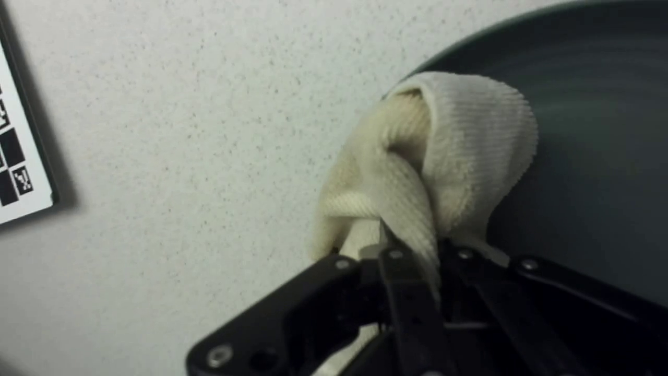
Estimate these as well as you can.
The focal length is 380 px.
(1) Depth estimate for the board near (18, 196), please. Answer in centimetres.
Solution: Looks like 38.4 cm.
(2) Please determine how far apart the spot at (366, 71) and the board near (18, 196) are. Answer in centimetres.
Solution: 38.1 cm or so.
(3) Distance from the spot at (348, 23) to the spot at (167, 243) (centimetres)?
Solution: That's roughly 22.6 cm.
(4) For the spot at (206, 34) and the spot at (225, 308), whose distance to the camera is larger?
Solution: the spot at (225, 308)
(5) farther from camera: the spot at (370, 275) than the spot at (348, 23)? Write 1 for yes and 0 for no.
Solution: 0
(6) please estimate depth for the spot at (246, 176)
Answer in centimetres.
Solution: Around 27.0 cm.
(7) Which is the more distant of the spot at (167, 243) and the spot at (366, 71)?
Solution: That would be the spot at (167, 243).
